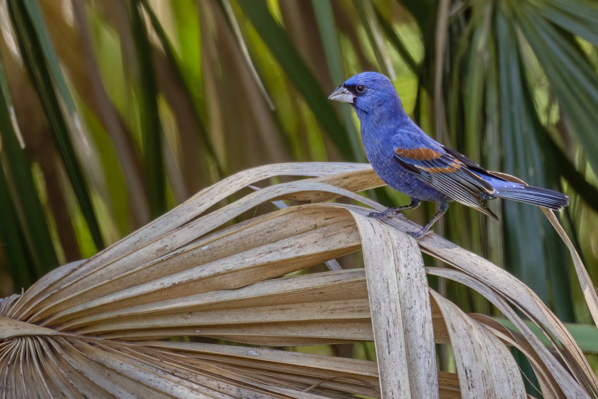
> the point at x=249, y=258 vs the point at x=590, y=93, which is further away
the point at x=590, y=93
> How far is the point at x=591, y=91 from me, looking through this camera (cm)?
54 centimeters
> the blue bird further than 70 centimeters from cam
Reply YES or NO.
NO
